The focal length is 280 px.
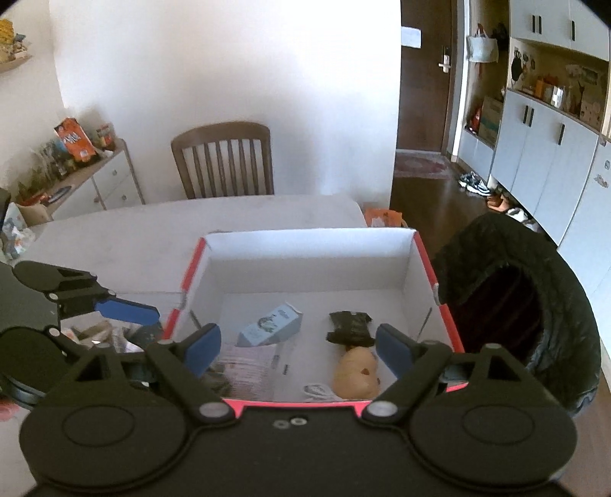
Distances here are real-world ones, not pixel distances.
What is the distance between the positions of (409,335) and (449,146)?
2910mm

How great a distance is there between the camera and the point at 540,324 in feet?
1.191

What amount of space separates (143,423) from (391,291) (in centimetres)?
39.9

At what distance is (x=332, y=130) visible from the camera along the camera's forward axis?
1206 millimetres

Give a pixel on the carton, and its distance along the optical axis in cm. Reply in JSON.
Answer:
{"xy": [271, 325], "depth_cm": 33.6}

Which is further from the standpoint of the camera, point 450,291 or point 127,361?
point 450,291

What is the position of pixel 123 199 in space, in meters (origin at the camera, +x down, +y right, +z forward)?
(-0.305, -0.847, 1.139)

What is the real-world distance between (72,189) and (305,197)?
2.943 feet

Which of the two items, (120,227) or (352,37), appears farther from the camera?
(352,37)

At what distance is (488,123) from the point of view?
6.075ft

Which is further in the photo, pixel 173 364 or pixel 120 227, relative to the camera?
pixel 120 227

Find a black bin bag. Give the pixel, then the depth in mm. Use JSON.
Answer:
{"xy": [516, 306], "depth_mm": 473}

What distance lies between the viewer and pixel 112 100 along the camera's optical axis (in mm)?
940

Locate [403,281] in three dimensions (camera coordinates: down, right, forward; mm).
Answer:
(25, 150, 401)

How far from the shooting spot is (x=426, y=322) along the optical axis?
0.996 ft

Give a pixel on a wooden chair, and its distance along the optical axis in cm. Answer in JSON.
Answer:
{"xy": [223, 161], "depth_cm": 119.3}

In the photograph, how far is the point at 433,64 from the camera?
2.018 metres

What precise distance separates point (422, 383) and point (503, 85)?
108.58 inches

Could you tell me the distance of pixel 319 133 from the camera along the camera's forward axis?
1211 mm

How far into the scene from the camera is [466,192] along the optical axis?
7.152 feet
